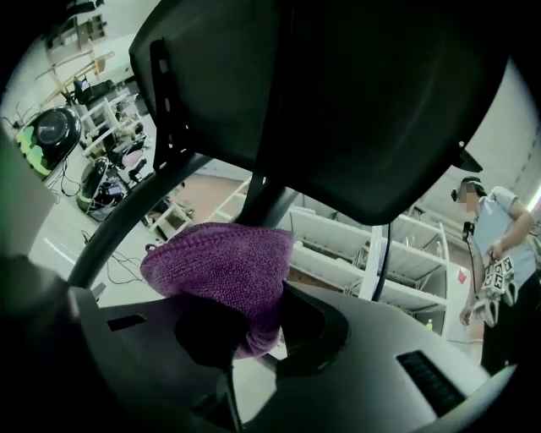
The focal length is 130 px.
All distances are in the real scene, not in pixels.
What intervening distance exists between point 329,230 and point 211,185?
3.646 meters

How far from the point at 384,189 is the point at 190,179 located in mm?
5665

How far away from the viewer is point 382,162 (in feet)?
0.263

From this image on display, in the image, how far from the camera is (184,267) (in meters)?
0.068

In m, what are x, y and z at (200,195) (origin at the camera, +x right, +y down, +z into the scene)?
(-1.982, -0.660, 3.551)

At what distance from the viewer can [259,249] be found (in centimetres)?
8.7

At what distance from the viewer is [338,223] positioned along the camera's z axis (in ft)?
4.138

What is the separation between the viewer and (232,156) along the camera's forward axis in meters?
0.175

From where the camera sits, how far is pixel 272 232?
9.8 cm

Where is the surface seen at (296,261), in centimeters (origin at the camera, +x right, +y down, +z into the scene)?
(36.5, 55.2, 154.3)

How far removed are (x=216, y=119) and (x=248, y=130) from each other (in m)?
0.054

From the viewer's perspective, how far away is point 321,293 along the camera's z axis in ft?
0.240

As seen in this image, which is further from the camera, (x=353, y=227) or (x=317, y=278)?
(x=317, y=278)

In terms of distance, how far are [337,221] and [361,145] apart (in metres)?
1.375

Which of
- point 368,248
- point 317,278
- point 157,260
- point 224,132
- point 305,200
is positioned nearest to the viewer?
point 157,260

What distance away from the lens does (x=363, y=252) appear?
134.5 centimetres

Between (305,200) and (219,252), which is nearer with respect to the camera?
(219,252)

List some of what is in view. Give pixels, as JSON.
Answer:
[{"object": "standing person", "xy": [504, 228]}, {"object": "purple cloth", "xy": [221, 271]}]
